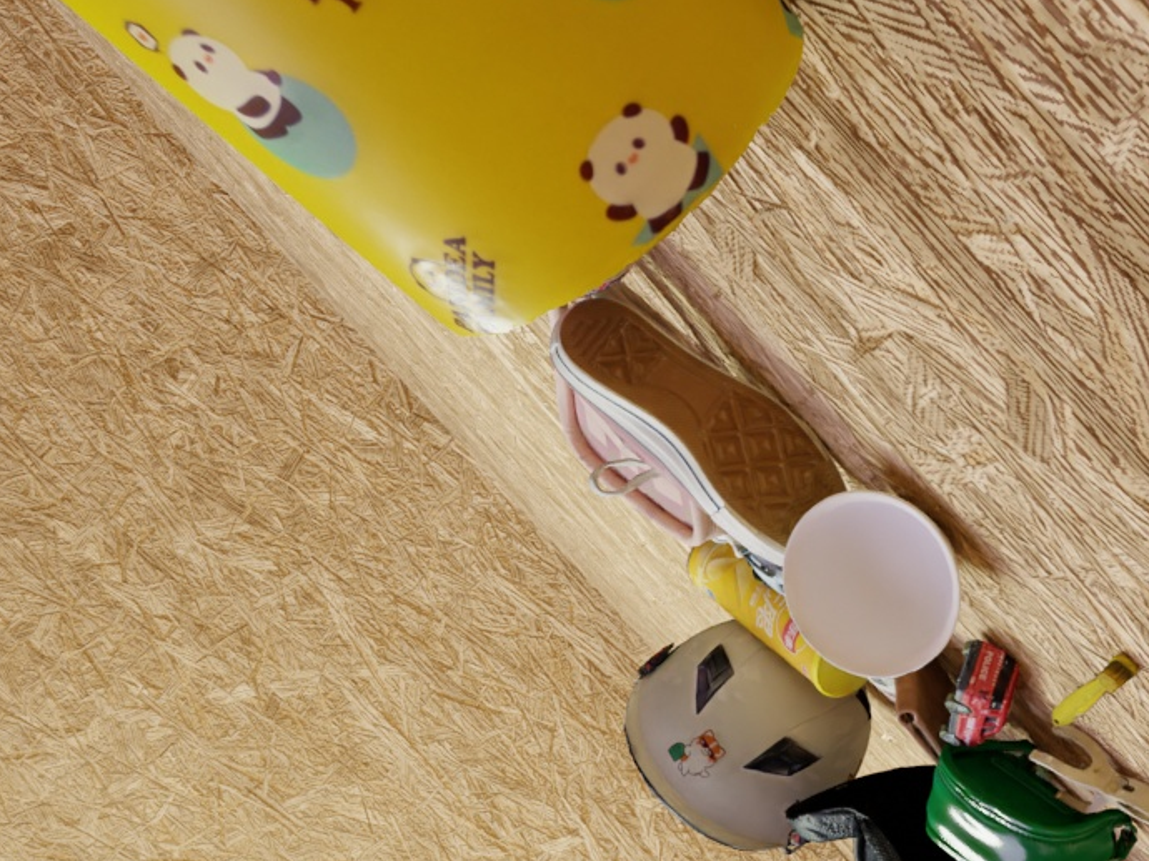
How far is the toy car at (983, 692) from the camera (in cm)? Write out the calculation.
Opposite edges: (990, 640), (962, 746)
Real span across the line of sight: about 7.7 cm
Apparent span = sqrt((990 - 962)^2 + (746 - 640)^2) = 110 px
Focal length: about 1530 px
Distance from the camera = focal length * real span / apparent span = 1530 * 7.7 / 110 = 107.1 cm
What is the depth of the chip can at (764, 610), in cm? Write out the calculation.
Opposite edges: (695, 546), (847, 696)
Real span across the line of sight: about 19.2 cm
Apparent span = sqrt((847 - 695)^2 + (696 - 546)^2) = 214 px
Distance from the camera = focal length * real span / apparent span = 1530 * 19.2 / 214 = 137.3 cm
